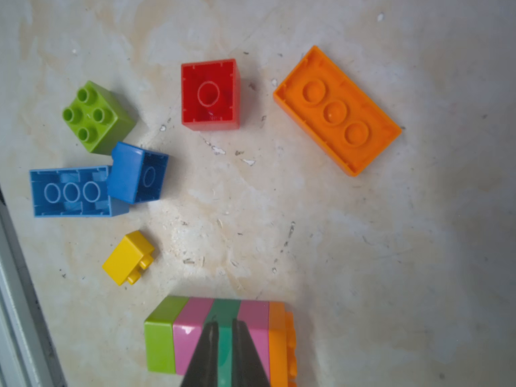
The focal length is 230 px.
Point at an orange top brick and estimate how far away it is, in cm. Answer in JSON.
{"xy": [319, 97], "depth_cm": 13.0}
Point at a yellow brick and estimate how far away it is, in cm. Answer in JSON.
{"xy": [131, 256], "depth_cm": 15.8}
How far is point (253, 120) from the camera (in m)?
0.15
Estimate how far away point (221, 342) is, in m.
0.13
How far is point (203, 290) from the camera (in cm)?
16.4
